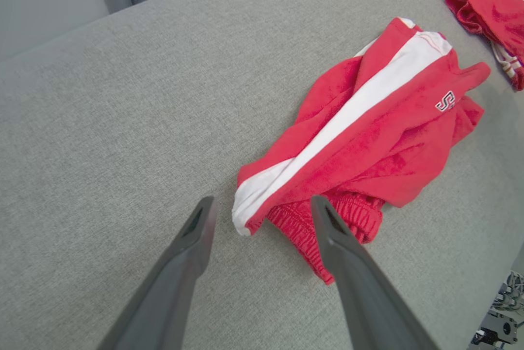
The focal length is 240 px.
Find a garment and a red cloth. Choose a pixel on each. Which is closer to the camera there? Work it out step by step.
Garment: pixel (386, 136), depth: about 17.9 cm
Red cloth: pixel (507, 29), depth: about 31.4 cm
Depths: 17.9 < 31.4
Closer to the camera: garment
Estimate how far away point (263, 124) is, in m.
0.211
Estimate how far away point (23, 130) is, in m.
0.175
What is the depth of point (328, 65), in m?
0.245
